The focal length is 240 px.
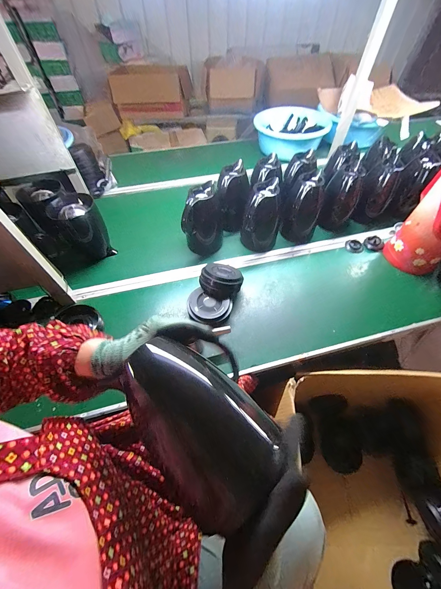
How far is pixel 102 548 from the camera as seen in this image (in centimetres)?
21.8

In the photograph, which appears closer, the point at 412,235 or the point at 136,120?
the point at 412,235

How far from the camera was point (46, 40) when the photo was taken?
47.37 inches

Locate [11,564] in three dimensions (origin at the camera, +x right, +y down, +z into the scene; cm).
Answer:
(-15.6, 20.1, 17.6)

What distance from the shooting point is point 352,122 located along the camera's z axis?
3.322ft

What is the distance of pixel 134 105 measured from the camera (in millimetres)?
1581

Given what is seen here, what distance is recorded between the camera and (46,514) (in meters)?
0.21

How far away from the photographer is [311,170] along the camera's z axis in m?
0.74

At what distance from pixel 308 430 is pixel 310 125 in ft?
4.11

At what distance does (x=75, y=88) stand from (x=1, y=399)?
1.87 meters

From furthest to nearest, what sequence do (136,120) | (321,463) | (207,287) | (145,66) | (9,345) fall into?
(136,120) → (145,66) → (321,463) → (207,287) → (9,345)

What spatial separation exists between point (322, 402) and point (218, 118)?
1955mm

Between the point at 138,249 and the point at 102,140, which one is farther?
the point at 102,140

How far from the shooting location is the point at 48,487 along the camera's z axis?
22.4 cm

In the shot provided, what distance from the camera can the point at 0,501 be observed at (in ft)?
0.64

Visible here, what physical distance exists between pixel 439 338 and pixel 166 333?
4.056 feet

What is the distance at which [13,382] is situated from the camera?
0.31 meters

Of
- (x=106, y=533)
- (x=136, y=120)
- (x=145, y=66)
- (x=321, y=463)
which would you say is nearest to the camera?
(x=106, y=533)

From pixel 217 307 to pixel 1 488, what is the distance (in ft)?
1.59

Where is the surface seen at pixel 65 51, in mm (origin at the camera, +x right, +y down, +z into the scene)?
(-797, -1247, 1214)

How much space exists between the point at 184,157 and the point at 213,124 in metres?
0.80

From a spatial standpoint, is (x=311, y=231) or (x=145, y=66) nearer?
(x=311, y=231)

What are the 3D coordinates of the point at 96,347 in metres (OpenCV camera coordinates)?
(-0.175, 0.075, 0.333)
